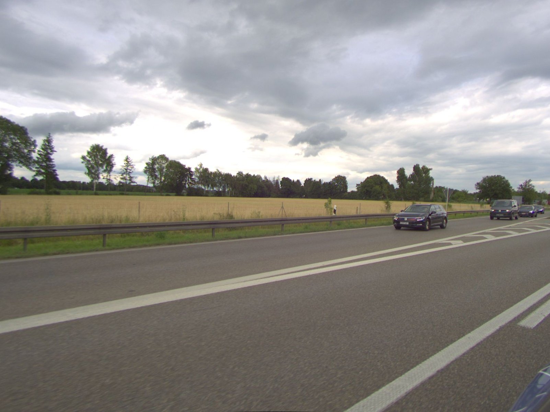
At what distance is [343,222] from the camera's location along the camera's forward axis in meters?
21.5

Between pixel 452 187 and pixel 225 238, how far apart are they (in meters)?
31.1

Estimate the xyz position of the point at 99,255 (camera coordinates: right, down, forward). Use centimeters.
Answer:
(-454, 124, 887)

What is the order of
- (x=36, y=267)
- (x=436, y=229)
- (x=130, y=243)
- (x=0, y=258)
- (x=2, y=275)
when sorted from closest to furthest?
(x=2, y=275) → (x=36, y=267) → (x=0, y=258) → (x=130, y=243) → (x=436, y=229)

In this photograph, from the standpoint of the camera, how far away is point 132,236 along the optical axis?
521 inches

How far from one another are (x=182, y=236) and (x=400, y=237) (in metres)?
8.94

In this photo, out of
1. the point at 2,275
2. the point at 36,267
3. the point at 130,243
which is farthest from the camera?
the point at 130,243

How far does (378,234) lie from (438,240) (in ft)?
9.09

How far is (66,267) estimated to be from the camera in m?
7.39

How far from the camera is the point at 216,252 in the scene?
970 cm

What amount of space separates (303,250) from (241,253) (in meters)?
1.95

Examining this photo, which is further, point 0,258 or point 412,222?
point 412,222

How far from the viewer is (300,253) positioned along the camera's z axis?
9.76 meters

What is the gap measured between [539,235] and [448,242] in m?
6.70

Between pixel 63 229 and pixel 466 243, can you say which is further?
pixel 466 243

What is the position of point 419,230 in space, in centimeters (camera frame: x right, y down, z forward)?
(745, 121, 1751)

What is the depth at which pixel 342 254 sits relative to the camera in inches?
372

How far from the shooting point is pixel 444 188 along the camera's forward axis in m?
36.5

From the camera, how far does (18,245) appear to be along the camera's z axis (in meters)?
9.91

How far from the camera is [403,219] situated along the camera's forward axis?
60.7 feet

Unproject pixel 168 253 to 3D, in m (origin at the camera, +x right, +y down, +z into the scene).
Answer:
(-2.93, 1.26, 9.47)

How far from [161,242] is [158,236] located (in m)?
1.82
